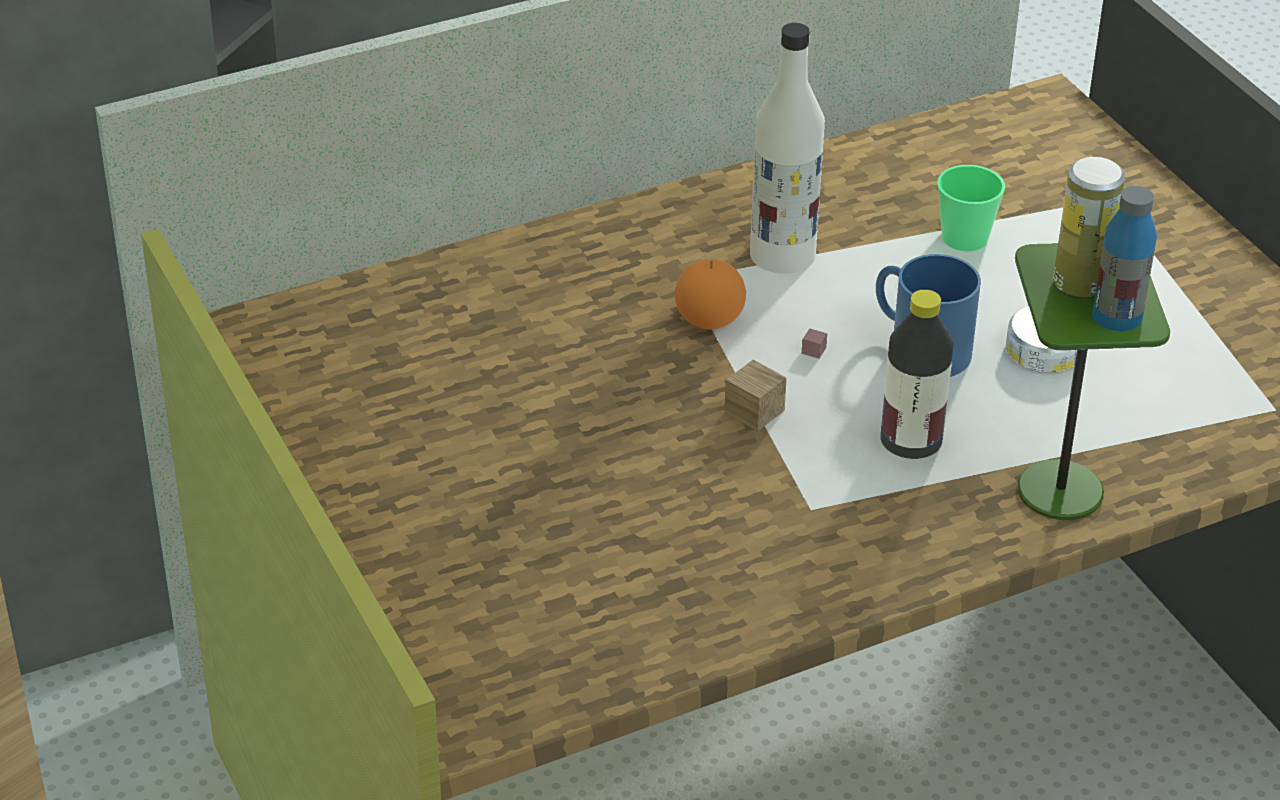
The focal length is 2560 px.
> Give the 3D distance separating the cup at (968, 205) and the block at (755, 395). (Unit: m)
0.40 m
> Give the depth of the surface at (886, 253) relative to the camera. (Unit: m)
2.96 m
> How far is the bottle at (787, 164) away from the surface at (791, 219) (m)?
0.08 m
> Depth of the surface at (1031, 359) from the viewer (m)?
2.78 m
